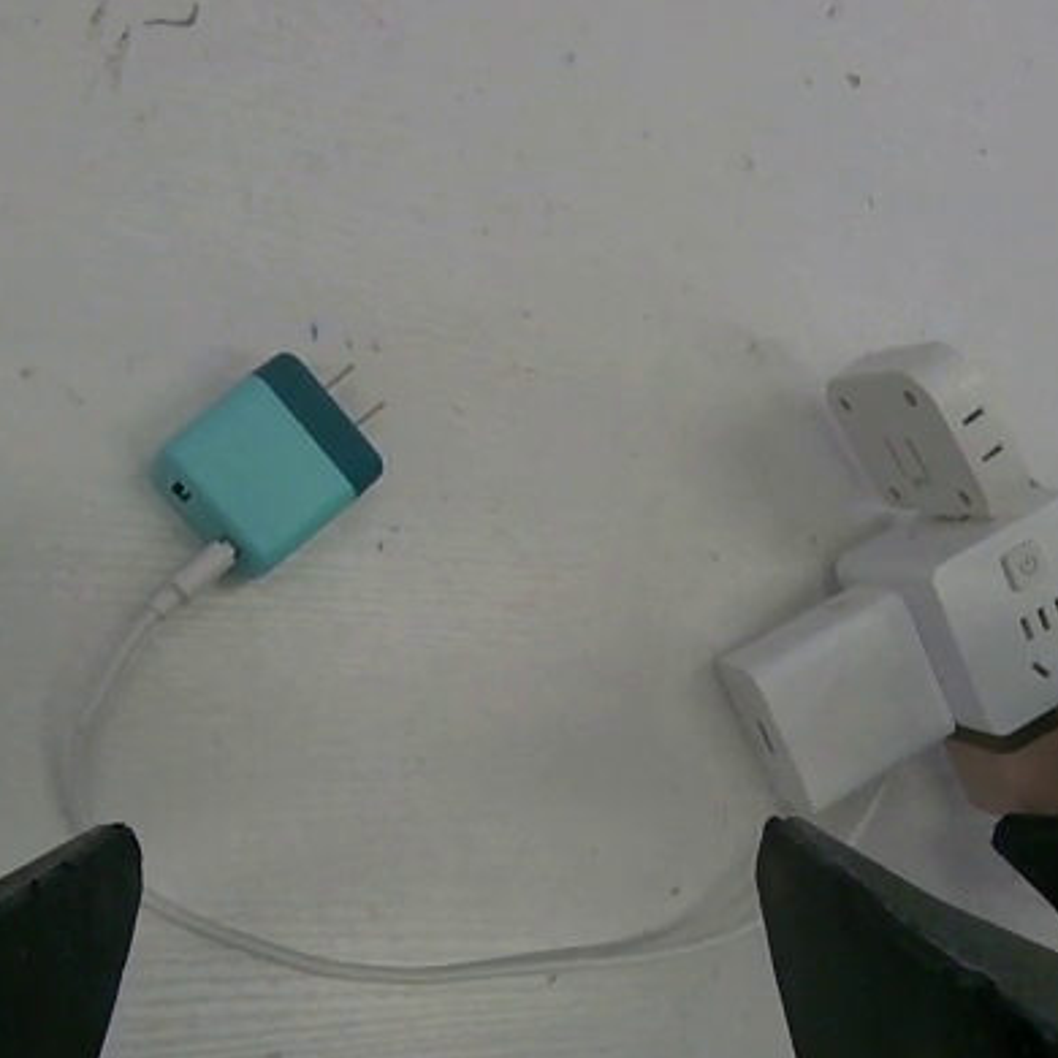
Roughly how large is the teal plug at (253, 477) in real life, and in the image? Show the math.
Actual span: about 4.8 cm
Endpoints: (192, 528), (339, 407)
Span in pixels = sqrt((339 - 192)^2 + (528 - 407)^2) = 190 px
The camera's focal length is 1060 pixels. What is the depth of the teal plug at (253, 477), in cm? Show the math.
Depth = focal length * actual span / span in pixels = 1060 * 4.8 / 190 = 26.8 cm
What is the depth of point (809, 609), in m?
0.373
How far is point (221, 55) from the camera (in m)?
0.291
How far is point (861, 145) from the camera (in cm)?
39.9
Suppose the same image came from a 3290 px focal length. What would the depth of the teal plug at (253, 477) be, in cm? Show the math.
Depth = focal length * actual span / span in pixels = 3290 * 4.8 / 190 = 83.1 cm
